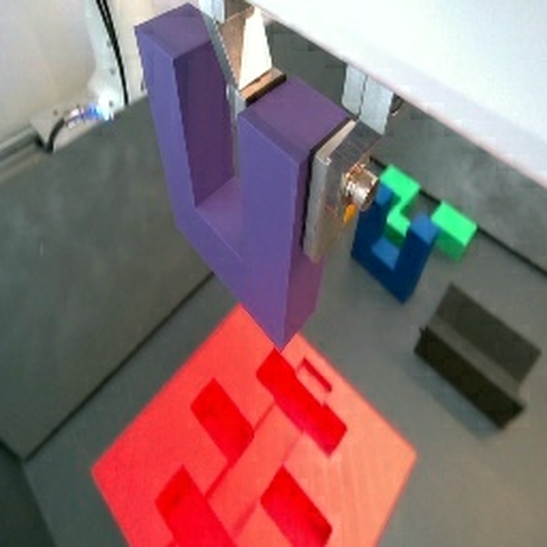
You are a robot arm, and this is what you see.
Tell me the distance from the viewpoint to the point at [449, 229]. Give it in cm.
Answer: 51.8 cm
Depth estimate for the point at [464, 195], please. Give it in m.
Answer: 0.566 m
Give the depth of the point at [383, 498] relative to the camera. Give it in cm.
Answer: 31.4 cm
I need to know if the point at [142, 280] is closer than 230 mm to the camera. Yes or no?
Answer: No
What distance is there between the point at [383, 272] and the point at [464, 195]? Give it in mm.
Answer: 208 mm
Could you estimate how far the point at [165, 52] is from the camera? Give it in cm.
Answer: 14.5 cm
